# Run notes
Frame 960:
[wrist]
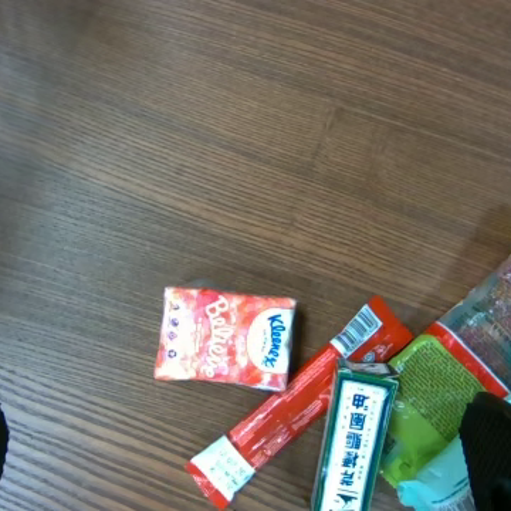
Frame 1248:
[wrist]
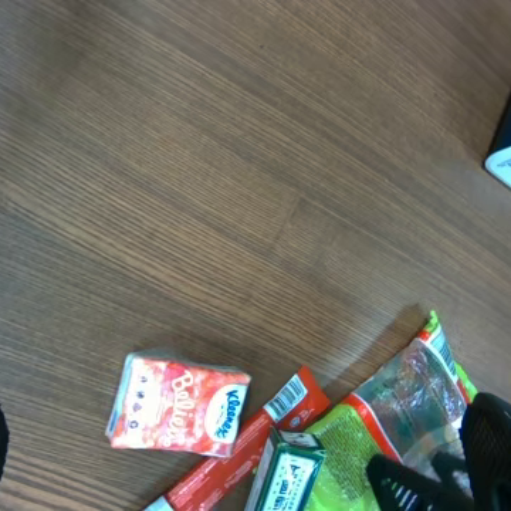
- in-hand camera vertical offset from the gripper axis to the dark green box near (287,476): down by 173 millimeters
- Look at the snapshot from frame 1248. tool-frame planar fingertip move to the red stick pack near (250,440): right by 10 millimeters, down by 172 millimeters
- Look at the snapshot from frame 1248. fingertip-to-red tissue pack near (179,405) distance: 175 millimeters
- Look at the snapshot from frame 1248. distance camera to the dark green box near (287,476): 282 millimeters
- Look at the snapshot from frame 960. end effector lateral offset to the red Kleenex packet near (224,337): left by 6 millimeters
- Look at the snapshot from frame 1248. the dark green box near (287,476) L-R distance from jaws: right by 32 millimeters
